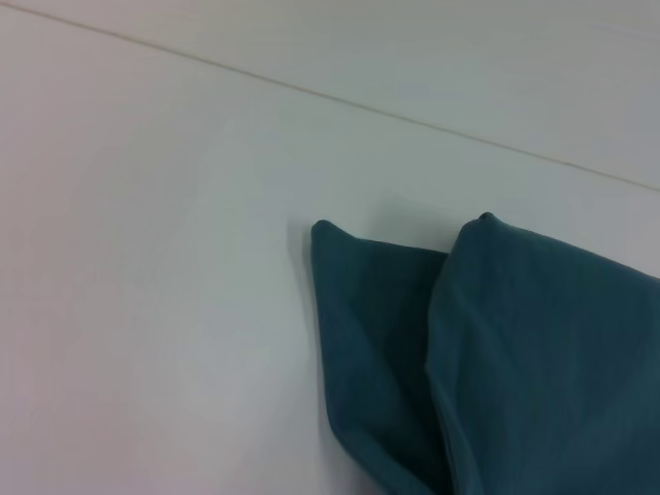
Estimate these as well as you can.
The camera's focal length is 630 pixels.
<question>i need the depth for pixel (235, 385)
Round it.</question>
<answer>Roughly 10 in from the viewpoint.</answer>
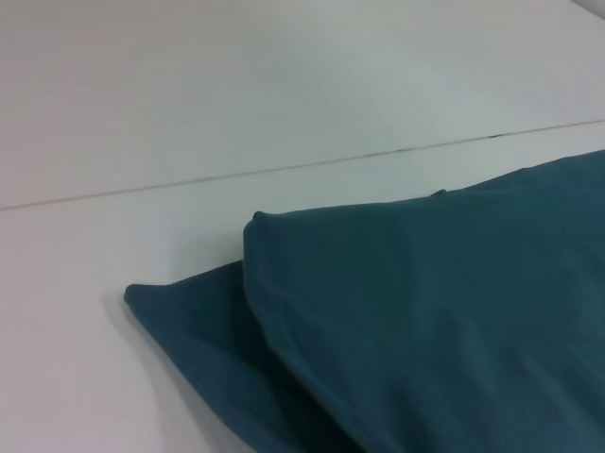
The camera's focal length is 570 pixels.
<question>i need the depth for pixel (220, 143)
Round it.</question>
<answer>Roughly 17 in from the viewpoint.</answer>
